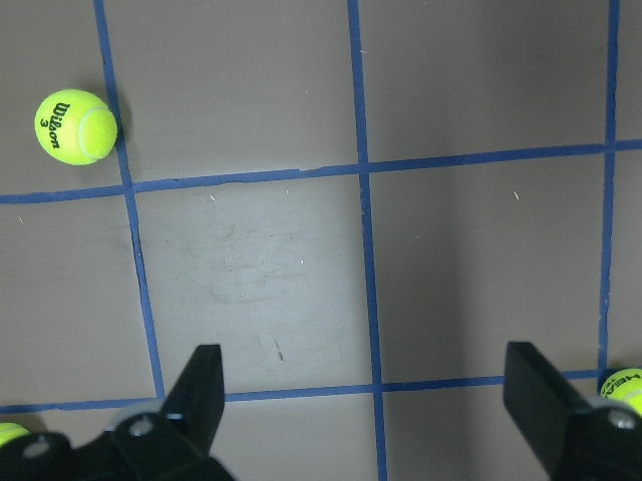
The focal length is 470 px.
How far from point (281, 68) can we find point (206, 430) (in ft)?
1.272

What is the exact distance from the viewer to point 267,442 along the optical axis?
526mm

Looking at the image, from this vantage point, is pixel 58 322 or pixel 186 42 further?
pixel 58 322

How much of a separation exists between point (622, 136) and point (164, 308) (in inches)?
19.39

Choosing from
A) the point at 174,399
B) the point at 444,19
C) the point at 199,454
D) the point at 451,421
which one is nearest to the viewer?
the point at 199,454

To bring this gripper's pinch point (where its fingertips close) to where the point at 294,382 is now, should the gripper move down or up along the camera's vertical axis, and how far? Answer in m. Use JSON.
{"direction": "down", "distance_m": 0.118}

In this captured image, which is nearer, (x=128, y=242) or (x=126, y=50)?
(x=126, y=50)

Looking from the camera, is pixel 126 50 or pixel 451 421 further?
pixel 451 421

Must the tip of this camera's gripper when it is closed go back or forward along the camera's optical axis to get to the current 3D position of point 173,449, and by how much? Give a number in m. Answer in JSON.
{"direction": "back", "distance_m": 0.070}

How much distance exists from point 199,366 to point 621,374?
493mm

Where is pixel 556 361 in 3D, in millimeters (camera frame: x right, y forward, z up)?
(241, 498, -131)

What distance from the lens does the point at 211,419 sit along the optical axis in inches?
5.11

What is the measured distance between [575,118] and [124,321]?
1.647 feet

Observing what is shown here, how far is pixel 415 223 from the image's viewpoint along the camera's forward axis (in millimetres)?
474

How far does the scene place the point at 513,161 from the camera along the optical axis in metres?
0.460

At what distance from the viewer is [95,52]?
0.449 metres

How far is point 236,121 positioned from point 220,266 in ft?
0.484

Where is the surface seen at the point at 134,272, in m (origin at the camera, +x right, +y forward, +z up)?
(-0.203, 0.492, -0.035)

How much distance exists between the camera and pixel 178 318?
0.500 m

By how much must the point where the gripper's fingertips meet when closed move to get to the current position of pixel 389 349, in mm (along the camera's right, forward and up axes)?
(53, 342, -79)

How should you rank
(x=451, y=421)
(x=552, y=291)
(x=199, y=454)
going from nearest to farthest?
(x=199, y=454)
(x=552, y=291)
(x=451, y=421)

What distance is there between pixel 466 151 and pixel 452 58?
89mm

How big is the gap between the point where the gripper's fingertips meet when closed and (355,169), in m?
0.324

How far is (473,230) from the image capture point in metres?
0.474

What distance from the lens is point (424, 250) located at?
0.479 metres

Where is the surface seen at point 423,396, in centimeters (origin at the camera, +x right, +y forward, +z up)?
(10.3, 51.0, -17.2)

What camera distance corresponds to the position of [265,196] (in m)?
0.473
